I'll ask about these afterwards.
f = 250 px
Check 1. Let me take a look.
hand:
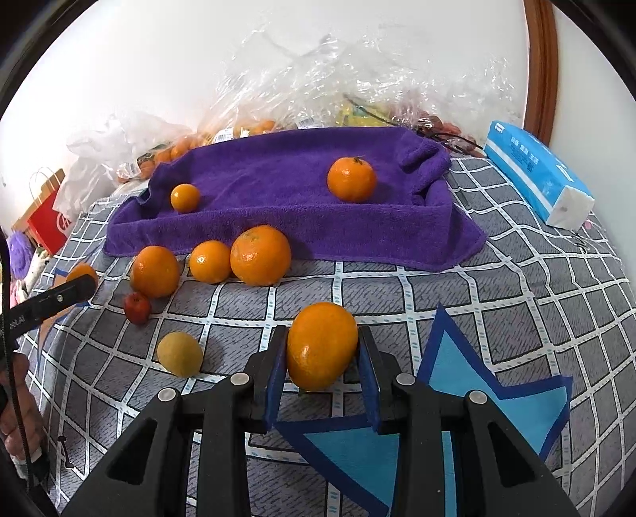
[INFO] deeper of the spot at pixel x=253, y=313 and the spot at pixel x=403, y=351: The spot at pixel x=253, y=313.
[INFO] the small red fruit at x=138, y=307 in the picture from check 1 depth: 14.0 centimetres.
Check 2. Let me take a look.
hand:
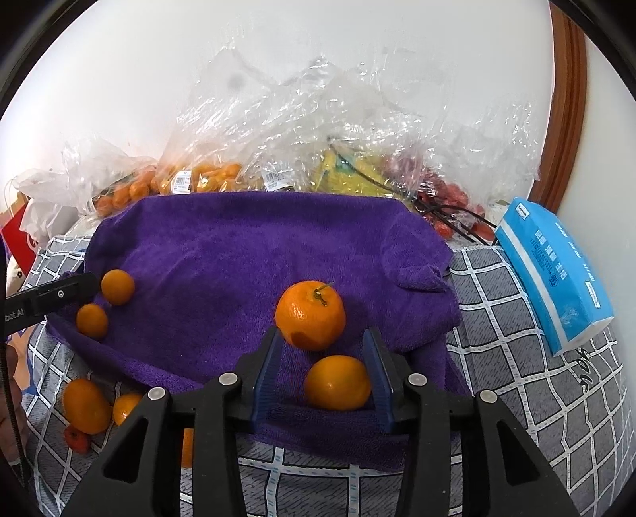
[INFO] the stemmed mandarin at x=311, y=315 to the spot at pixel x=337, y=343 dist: 3.6 centimetres.
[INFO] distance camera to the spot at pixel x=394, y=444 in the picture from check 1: 8.7 centimetres.
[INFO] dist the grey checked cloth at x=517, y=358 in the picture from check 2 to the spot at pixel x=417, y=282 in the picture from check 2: 10.9 centimetres.
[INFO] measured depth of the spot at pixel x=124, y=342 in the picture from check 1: 13.6 centimetres.
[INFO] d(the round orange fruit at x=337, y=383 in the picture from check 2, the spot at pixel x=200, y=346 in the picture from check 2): 10.5 centimetres.
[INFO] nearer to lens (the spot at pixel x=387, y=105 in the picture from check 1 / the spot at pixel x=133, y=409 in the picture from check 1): The spot at pixel x=133, y=409 in the picture from check 1.
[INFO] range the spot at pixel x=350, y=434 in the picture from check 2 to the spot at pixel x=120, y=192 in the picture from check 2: 48.2 centimetres.
